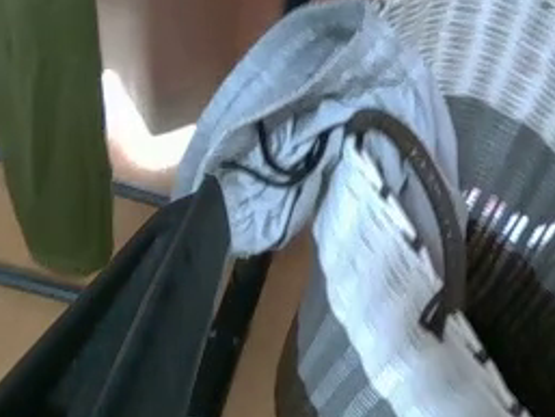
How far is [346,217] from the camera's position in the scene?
45.8cm

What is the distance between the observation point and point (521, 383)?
0.777 metres

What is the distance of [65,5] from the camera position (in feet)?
1.373

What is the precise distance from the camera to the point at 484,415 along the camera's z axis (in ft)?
1.263

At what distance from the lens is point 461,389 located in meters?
0.396

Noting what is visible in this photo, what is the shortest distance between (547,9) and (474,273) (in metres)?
0.341

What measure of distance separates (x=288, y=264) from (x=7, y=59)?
514mm

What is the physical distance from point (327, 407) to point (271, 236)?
185 mm

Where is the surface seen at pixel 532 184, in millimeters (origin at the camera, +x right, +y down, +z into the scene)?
(280, -27, 746)

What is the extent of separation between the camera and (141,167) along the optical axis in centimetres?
97.0

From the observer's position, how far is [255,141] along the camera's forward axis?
1.531 ft

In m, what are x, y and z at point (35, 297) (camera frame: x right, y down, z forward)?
(-0.251, 0.097, 0.820)

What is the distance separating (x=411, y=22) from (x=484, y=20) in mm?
95

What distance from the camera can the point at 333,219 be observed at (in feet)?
1.582

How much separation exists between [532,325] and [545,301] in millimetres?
33

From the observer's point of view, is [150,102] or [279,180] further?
[150,102]

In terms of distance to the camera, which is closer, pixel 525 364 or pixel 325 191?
pixel 325 191

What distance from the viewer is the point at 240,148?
474mm

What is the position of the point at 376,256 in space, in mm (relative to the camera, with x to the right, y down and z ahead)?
(62, 30, 433)

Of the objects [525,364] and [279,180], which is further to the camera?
[525,364]

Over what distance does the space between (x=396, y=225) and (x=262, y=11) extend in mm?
594
